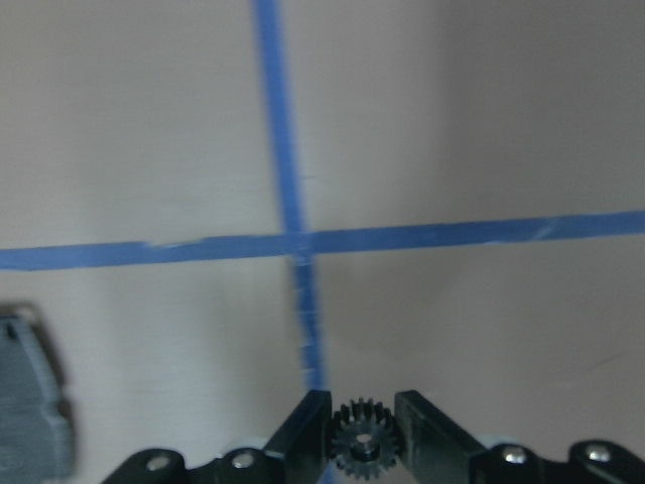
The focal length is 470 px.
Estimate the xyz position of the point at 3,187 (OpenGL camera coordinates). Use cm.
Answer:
(-14.1, 2.5, -20.3)

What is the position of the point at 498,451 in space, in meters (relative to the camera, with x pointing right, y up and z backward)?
(0.040, -0.047, -0.107)

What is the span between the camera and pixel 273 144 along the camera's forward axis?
0.630 feet

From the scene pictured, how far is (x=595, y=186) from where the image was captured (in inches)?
7.39

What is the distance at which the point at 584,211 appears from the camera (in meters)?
0.191

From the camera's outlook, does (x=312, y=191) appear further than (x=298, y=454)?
Yes

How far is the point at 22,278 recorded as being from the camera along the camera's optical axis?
0.718 feet

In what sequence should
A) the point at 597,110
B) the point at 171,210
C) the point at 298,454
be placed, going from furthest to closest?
the point at 171,210 > the point at 597,110 > the point at 298,454

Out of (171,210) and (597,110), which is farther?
(171,210)

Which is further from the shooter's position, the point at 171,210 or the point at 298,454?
the point at 171,210

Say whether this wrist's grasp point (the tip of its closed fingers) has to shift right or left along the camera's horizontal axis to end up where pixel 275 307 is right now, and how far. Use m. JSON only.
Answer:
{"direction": "left", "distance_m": 0.035}

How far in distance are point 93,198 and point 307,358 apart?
12.0cm

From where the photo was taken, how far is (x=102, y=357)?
0.228m

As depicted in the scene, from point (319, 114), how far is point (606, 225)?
0.413ft

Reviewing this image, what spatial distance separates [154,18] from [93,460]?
0.717ft

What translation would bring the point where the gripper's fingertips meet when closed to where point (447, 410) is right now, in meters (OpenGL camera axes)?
(0.046, -0.022, -0.062)

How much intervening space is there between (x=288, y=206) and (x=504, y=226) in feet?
0.297

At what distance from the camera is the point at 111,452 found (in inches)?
9.54

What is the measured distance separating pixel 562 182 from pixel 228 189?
0.450 feet

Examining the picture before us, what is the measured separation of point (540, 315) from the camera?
0.672ft

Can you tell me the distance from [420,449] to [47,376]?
18.6cm

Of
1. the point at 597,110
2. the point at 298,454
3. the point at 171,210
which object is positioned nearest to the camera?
the point at 298,454

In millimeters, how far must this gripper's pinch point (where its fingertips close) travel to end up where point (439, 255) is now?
75

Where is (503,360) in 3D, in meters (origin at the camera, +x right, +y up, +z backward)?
(0.081, -0.053, -0.212)

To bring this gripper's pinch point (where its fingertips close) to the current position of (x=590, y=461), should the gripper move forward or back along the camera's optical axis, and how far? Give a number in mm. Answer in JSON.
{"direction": "back", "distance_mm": 66}

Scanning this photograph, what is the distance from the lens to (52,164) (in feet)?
0.651

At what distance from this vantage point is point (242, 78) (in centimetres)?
18.5
